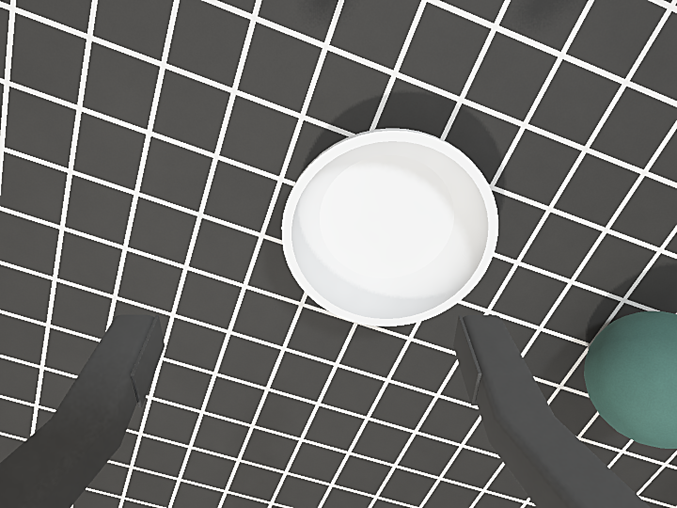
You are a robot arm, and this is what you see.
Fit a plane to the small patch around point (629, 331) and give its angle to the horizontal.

87 deg

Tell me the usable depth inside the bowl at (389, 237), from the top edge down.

0.019 metres

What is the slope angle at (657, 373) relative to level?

50 deg

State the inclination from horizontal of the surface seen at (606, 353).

89 deg

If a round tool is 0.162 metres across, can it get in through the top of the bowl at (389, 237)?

no

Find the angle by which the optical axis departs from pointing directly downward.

28 deg

